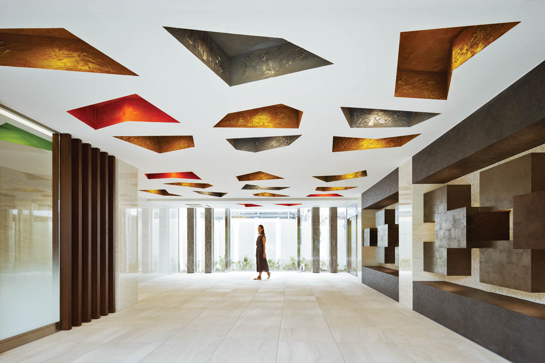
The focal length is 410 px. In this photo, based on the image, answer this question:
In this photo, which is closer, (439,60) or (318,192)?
(439,60)

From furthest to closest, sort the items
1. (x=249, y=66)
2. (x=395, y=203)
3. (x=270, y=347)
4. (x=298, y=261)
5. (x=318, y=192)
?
(x=298, y=261) > (x=318, y=192) > (x=395, y=203) > (x=270, y=347) > (x=249, y=66)

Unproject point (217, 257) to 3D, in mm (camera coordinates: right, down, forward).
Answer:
(-2325, 3179, 17203)

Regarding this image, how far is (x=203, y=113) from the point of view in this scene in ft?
15.4

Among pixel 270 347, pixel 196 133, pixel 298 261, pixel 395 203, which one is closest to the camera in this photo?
pixel 270 347

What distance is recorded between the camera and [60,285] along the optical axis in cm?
547

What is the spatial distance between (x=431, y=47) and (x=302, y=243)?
13913mm

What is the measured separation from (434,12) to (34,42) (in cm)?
317

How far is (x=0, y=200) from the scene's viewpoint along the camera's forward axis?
177 inches

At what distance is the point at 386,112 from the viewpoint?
525 cm

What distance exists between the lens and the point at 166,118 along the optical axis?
5.02 m

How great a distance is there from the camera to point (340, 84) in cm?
379

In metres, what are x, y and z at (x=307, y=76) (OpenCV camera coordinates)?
(0.30, -0.92, 3.60)

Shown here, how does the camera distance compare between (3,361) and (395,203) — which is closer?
(3,361)

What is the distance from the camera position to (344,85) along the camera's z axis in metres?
3.84

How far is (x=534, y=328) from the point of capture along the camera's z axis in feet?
11.8

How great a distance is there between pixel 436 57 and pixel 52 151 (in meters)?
4.85

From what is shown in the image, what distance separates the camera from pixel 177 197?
1366 centimetres

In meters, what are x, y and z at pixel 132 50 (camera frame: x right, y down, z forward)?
(-1.06, -1.00, 3.12)

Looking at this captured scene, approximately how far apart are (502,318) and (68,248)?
531 cm

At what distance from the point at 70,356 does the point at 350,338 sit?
10.2 feet

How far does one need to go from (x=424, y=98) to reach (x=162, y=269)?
43.4ft

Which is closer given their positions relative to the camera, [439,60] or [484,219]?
[439,60]
